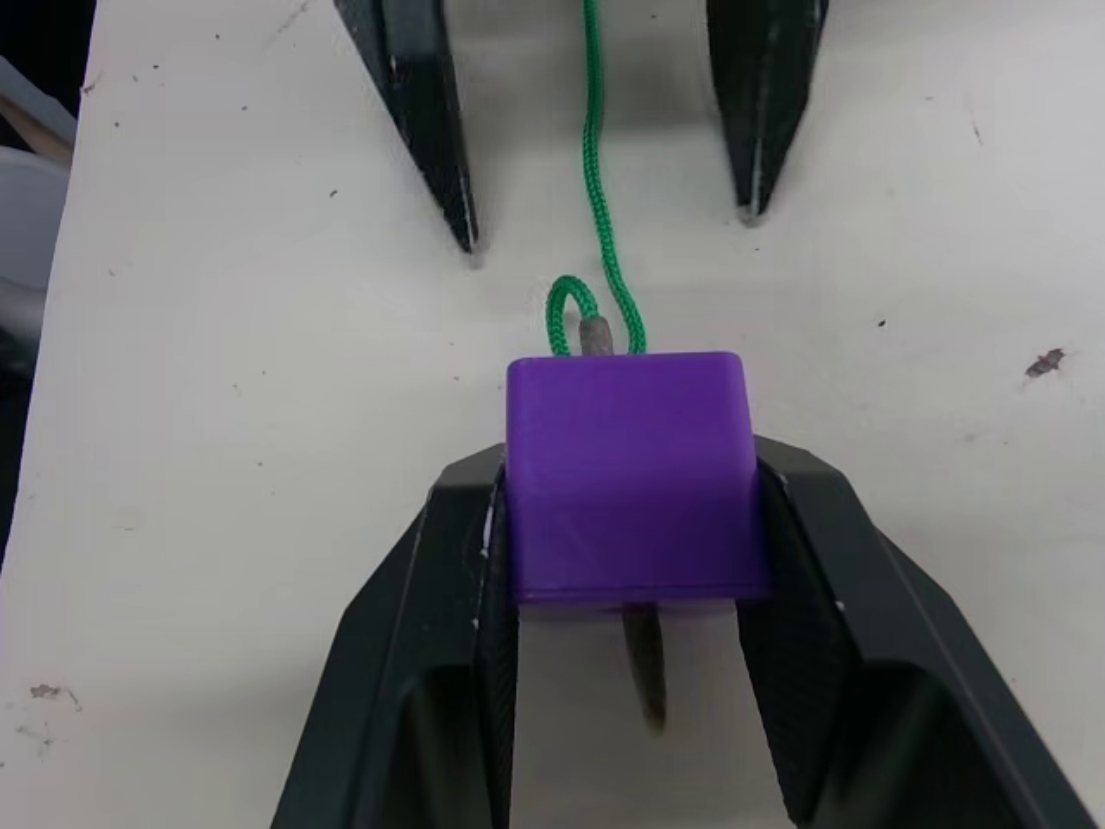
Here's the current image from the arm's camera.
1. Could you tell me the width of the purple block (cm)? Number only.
2.9
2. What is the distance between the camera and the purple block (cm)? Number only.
7.8
